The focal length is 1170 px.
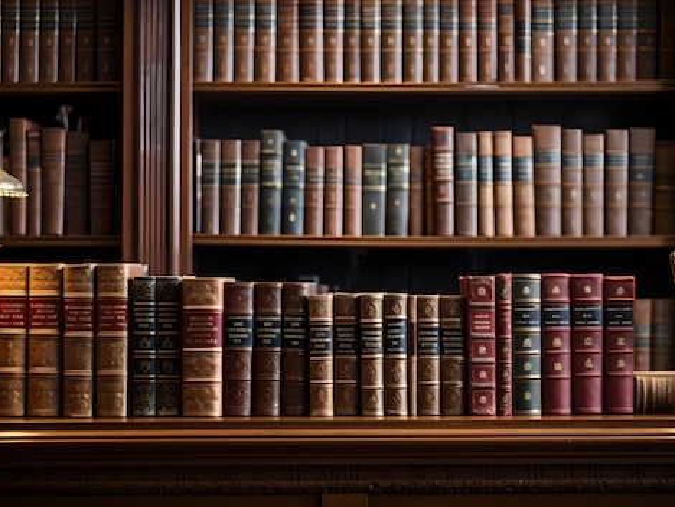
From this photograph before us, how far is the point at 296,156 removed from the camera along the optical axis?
338 cm

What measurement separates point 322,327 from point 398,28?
132 cm

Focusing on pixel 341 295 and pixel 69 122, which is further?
pixel 69 122

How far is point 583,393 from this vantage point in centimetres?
240

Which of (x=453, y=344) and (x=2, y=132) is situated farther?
(x=2, y=132)

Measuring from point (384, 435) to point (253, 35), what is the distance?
5.02ft

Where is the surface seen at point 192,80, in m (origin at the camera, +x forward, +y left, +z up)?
(3.37, 0.42, 0.50)

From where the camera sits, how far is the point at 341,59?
3.40 meters

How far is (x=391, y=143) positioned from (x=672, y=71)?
876mm

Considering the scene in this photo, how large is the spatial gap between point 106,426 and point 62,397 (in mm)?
150

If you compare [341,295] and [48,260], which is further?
[48,260]

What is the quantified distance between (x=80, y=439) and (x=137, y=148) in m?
1.26

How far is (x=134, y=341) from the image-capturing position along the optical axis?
2.38 m

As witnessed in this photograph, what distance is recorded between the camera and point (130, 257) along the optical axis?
3.34 meters

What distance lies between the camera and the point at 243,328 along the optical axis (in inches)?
93.3

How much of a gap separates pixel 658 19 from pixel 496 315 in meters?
1.43

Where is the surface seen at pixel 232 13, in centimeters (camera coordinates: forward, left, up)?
(339, 30, 69)

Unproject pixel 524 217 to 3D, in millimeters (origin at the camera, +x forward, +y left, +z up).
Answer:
(3356, -534, 103)

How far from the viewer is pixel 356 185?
3367 mm

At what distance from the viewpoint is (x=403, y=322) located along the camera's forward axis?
237 cm

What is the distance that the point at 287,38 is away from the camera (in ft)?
11.1
